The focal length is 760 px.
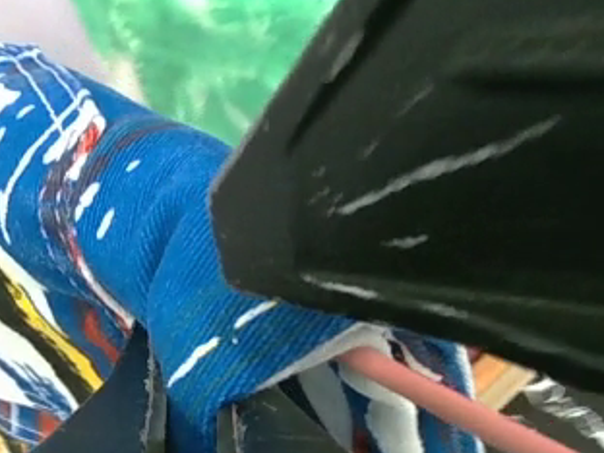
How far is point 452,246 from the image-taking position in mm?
64

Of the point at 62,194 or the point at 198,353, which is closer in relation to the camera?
the point at 198,353

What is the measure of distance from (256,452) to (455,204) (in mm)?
39

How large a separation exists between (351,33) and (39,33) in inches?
28.33

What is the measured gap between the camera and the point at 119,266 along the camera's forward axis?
119 millimetres

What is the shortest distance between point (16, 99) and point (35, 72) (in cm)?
1.1

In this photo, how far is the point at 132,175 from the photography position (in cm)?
12.6

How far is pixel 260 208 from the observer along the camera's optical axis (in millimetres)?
77

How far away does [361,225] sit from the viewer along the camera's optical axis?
70 mm

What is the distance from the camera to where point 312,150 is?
0.07m

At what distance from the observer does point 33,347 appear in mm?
169

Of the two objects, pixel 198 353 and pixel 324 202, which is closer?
pixel 324 202

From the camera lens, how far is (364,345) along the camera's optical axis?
11.4 cm

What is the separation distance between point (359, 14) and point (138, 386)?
0.07 m

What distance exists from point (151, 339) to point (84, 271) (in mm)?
25

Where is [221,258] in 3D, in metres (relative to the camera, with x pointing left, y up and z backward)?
(0.009, -0.004, -0.084)

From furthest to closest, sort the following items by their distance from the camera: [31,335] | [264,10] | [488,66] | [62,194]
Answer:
1. [264,10]
2. [31,335]
3. [62,194]
4. [488,66]

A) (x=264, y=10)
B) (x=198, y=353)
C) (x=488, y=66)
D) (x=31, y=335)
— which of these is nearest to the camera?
(x=488, y=66)

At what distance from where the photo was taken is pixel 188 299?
0.351 feet

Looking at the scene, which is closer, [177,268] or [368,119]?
[368,119]

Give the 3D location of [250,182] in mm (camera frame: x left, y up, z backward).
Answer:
(5, 4, -77)

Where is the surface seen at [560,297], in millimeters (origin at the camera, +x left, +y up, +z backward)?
(-19, -5, -60)

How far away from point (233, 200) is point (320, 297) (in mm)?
14
